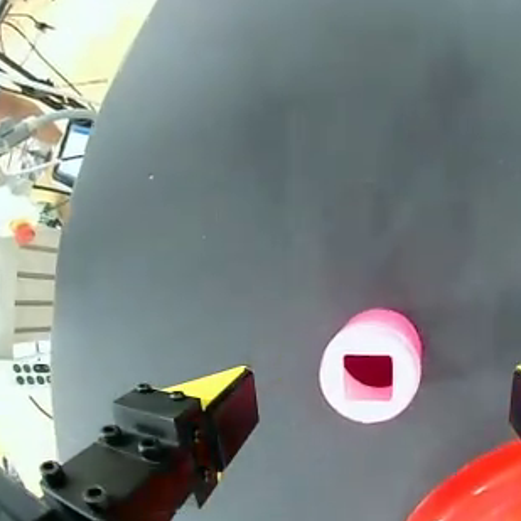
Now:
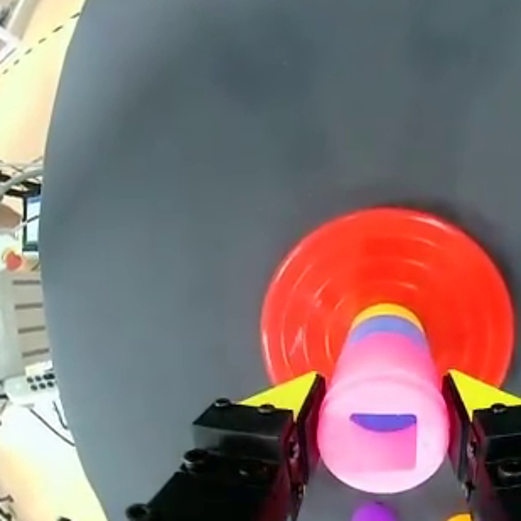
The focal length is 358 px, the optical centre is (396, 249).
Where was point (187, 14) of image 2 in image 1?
out of view
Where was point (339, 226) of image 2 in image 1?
out of view
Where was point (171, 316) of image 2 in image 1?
[262, 470]
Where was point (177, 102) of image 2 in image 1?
[347, 142]
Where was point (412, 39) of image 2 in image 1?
out of view
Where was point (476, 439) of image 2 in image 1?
on the gripper
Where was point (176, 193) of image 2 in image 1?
[315, 309]
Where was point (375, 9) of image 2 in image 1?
out of view
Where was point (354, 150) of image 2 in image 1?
out of view
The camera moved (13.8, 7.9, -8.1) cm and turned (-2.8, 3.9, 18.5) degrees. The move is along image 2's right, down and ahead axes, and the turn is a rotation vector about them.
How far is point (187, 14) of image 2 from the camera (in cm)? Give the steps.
Match in image 1: out of view, so can't triangulate
Estimated depth ≈ 25.6 cm
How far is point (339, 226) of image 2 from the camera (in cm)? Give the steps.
Match in image 1: out of view, so can't triangulate
Estimated depth ≈ 22.4 cm
